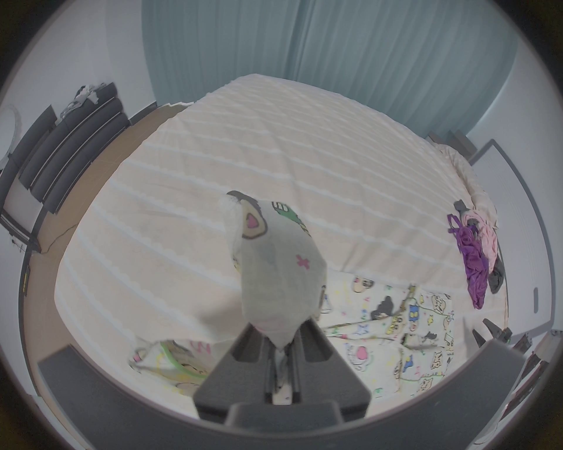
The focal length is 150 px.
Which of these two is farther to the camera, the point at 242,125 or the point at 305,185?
the point at 242,125

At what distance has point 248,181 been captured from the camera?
0.30 metres

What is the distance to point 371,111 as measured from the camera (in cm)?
73.4

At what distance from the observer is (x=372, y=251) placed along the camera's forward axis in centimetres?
27.2

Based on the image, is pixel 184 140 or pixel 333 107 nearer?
pixel 184 140

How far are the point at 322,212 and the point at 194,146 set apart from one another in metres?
0.36

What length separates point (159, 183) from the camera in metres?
0.27

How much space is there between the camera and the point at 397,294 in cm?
22.3

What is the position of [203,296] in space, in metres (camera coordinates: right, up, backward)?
(-0.114, -0.104, -0.197)

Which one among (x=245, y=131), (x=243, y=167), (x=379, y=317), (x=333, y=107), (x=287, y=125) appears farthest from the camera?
(x=333, y=107)

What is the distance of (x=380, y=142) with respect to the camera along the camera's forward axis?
517mm

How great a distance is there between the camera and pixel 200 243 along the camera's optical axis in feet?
0.76

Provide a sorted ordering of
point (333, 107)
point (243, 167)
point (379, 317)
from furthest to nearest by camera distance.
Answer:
point (333, 107)
point (243, 167)
point (379, 317)

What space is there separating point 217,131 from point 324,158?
318mm

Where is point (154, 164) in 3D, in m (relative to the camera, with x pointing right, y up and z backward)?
(-0.318, 0.152, -0.297)

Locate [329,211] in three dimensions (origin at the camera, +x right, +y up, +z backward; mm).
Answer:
(97, 28, -299)

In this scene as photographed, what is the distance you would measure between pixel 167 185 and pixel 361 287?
0.43 m

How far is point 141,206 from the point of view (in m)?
0.24

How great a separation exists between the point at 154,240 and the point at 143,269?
0.05 metres

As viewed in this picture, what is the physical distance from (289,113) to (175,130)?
0.40 metres

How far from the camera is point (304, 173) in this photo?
0.34 meters

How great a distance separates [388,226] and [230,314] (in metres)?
0.36

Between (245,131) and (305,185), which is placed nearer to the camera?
(305,185)
